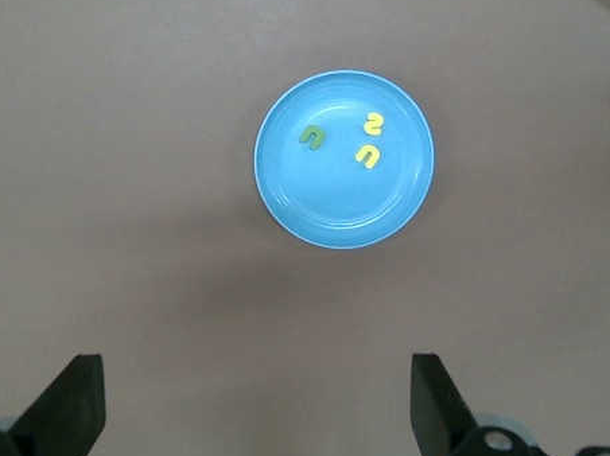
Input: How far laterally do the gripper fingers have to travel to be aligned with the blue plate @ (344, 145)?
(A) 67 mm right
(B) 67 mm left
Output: A
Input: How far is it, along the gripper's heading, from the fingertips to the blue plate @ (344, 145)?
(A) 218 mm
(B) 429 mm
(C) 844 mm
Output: B
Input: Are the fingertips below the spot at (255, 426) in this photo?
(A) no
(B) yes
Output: A
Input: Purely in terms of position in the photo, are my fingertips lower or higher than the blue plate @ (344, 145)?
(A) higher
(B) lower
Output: B
